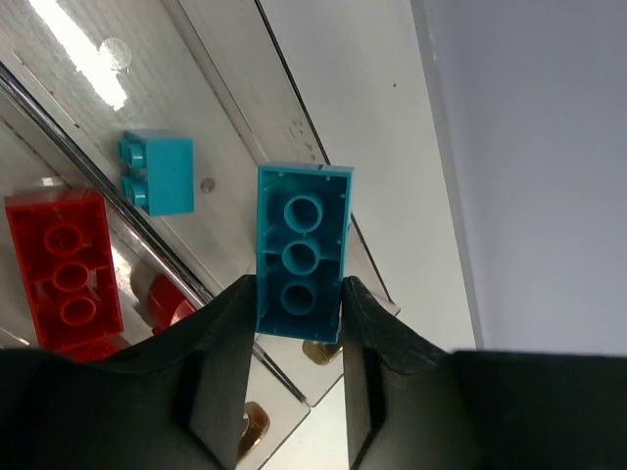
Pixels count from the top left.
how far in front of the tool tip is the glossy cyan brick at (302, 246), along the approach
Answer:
0.006 metres
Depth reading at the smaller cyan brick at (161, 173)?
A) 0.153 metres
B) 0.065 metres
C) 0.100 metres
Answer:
A
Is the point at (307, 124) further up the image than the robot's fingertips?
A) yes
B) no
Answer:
A
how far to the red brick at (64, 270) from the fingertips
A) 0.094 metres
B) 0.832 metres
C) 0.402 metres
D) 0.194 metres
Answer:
A
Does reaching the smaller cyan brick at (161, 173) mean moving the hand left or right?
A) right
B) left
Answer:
B
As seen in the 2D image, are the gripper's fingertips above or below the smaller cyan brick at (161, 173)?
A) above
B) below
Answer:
B
